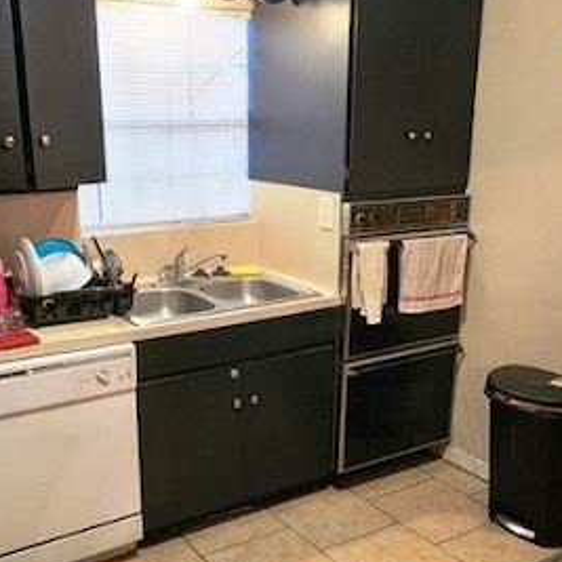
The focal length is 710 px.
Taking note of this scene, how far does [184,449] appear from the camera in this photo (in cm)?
270

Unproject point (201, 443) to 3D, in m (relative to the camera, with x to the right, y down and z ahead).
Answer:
(-0.32, 0.64, 2.74)

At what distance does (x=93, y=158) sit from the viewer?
8.56 feet

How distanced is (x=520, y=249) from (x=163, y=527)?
6.21 feet

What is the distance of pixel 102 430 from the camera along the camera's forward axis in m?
2.44

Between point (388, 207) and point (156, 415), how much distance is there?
1.30m

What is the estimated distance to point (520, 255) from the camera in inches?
122

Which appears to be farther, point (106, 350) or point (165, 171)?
point (165, 171)

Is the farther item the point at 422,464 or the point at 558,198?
the point at 422,464

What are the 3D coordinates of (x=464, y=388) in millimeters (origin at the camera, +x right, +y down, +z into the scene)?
(877, 526, 3439)

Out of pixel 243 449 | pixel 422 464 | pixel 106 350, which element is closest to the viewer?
pixel 106 350

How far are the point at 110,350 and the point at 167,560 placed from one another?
34.7 inches

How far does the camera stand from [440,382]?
3.41m

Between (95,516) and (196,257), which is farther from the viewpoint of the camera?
(196,257)

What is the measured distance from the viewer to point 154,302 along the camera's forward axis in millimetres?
3082

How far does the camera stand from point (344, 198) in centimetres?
293

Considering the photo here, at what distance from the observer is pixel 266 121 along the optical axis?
3295 millimetres

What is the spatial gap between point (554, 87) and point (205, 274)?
164 centimetres

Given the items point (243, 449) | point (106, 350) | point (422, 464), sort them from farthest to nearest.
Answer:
point (422, 464) > point (243, 449) > point (106, 350)

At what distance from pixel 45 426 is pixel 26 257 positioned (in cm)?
61

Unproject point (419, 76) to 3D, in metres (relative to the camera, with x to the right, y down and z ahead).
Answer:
(0.57, -0.83, 3.02)

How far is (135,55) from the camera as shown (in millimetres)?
3075

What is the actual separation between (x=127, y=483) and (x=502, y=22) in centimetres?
240
